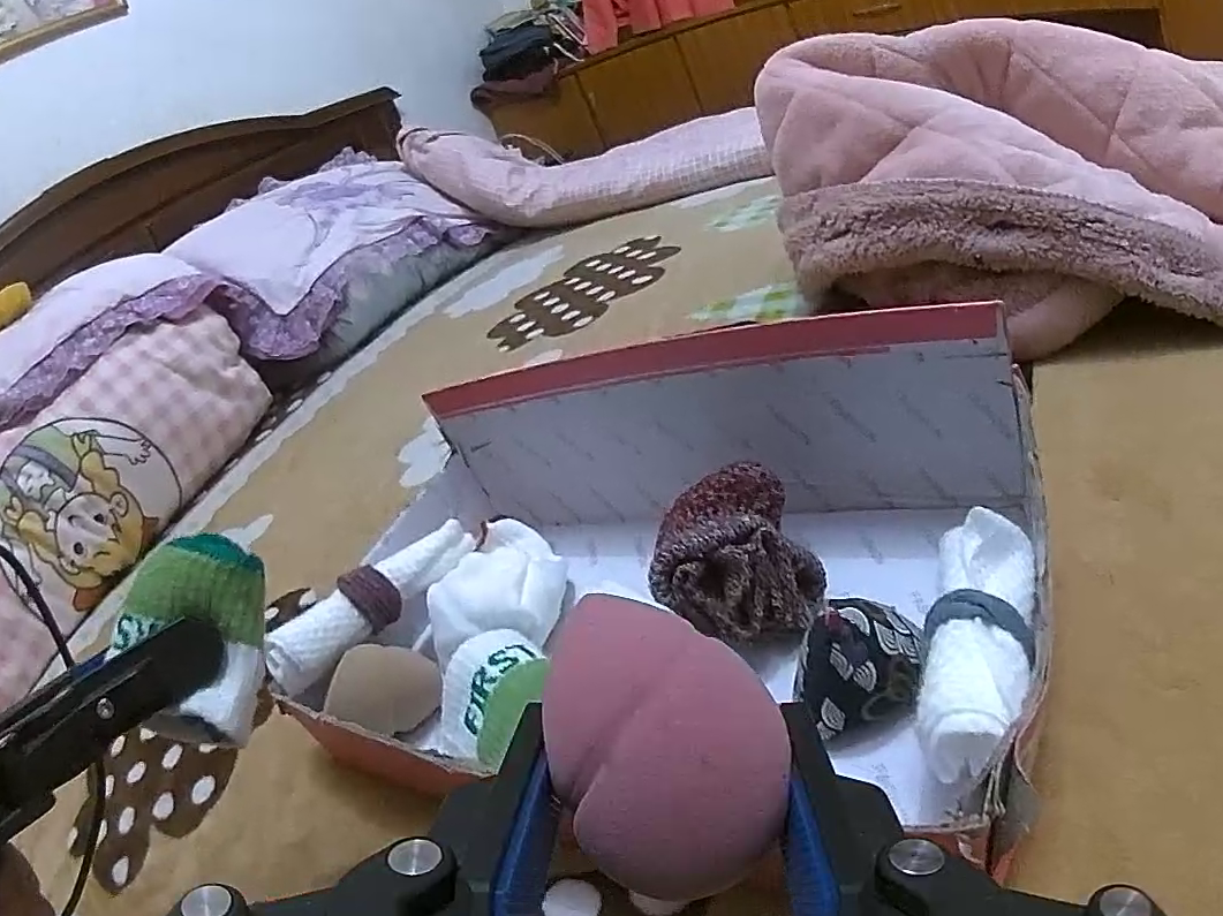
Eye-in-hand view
Measured from the camera, the box at column 891, row 419 is 249 millimeters away.
A gripper closing on the pink puff needs an opening of about 35 millimeters.
The camera sees the pink puff at a depth of 92 millimeters.
